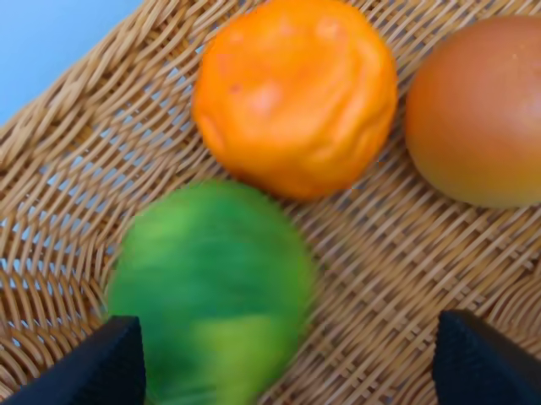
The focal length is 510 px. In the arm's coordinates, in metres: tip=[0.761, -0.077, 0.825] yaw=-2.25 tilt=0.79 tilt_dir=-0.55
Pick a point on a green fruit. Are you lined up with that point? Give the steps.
Green fruit: at (211, 291)
Spot straight below the gripper: (296, 339)
Gap right in the picture ~ -0.020 m
Gap up in the picture ~ 0.011 m
Picture right, in the arm's axes = (cos(yaw), sin(yaw)) = (cos(-2.25), sin(-2.25)) = (-0.628, -0.778)
Picture up, in the arm's axes = (-sin(yaw), cos(yaw)) = (0.778, -0.628)
Move = gap right * picture right + gap up * picture up = -0.020 * (-0.628, -0.778) + 0.011 * (0.778, -0.628) = (0.021, 0.009) m
Goal = tip + move = (0.761, -0.077) + (0.021, 0.009) = (0.782, -0.068) m
Length of the move = sqrt(0.021**2 + 0.009**2) = 0.023 m
Lined up (within 0.02 m)? 0.023 >= 0.02, so no
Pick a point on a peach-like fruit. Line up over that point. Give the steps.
Peach-like fruit: at (478, 115)
Spot straight below the gripper: (296, 339)
Gap right in the picture ~ 0.056 m
Gap up in the picture ~ 0.063 m
Picture right, in the arm's axes = (cos(yaw), sin(yaw)) = (cos(-2.25), sin(-2.25)) = (-0.628, -0.778)
Picture up, in the arm's axes = (-sin(yaw), cos(yaw)) = (0.778, -0.628)
Move = gap right * picture right + gap up * picture up = 0.056 * (-0.628, -0.778) + 0.063 * (0.778, -0.628) = (0.014, -0.083) m
Goal = tip + move = (0.761, -0.077) + (0.014, -0.083) = (0.775, -0.160) m
Length of the move = sqrt(0.014**2 + (-0.083)**2) = 0.084 m
Lined up before the move (within 0.02 m)? 0.084 >= 0.02, so no
